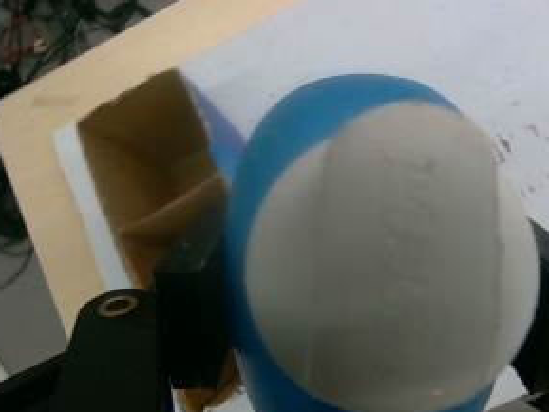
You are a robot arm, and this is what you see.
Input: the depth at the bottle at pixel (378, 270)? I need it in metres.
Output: 0.061
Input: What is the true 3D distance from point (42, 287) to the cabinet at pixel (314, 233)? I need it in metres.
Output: Not in the image
